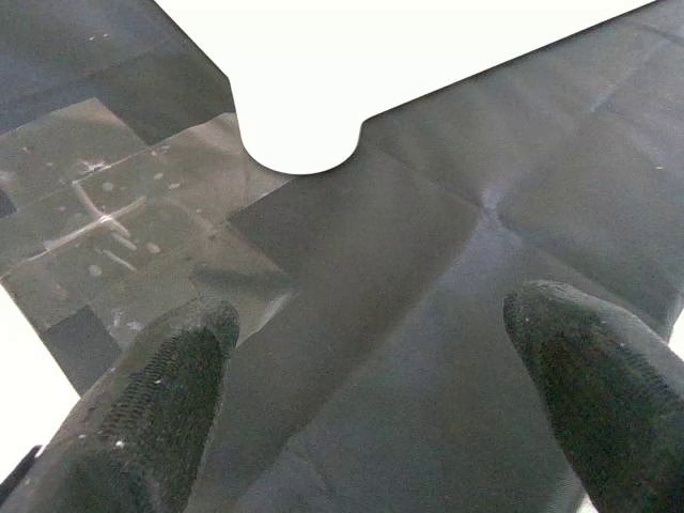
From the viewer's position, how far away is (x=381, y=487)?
0.15 m

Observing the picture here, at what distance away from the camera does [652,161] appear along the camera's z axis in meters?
0.25

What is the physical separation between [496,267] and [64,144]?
0.724 feet

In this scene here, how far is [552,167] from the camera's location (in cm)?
23.8

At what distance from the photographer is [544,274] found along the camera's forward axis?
200 millimetres

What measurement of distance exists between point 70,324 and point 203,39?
0.18m

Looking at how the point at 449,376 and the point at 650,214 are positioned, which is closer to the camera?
the point at 449,376

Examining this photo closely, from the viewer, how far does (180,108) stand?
23.8cm

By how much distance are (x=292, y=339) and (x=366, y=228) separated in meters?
0.07

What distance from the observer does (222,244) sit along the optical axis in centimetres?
19.4

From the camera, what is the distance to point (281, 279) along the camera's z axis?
0.19m

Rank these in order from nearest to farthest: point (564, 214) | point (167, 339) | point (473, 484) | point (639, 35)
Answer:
point (167, 339) → point (473, 484) → point (564, 214) → point (639, 35)

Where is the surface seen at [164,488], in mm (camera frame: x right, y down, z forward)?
(-26, 33, 62)

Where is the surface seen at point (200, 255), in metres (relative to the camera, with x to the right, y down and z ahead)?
(-0.064, -0.001, 0.190)

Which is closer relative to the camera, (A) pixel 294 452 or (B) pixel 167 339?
(B) pixel 167 339

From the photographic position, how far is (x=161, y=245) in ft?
0.62

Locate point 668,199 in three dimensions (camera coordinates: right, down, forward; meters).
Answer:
(0.176, -0.032, 0.234)

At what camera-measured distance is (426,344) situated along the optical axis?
17.6 cm

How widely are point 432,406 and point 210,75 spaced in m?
0.22

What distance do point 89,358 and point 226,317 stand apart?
9.9 cm

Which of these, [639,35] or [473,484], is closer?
[473,484]

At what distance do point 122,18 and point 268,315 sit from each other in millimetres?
233

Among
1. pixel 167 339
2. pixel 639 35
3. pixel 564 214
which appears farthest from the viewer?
pixel 639 35
